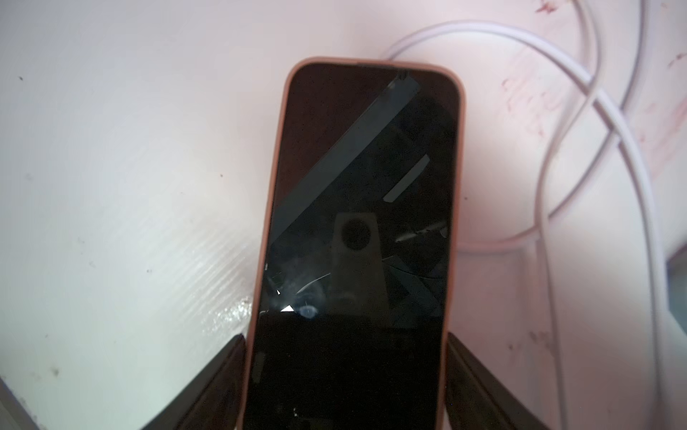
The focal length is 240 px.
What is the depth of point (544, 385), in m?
0.10
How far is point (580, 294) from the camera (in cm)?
10.2
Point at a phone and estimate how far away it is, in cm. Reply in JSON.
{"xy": [347, 356], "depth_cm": 8.6}
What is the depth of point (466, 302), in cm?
10.2
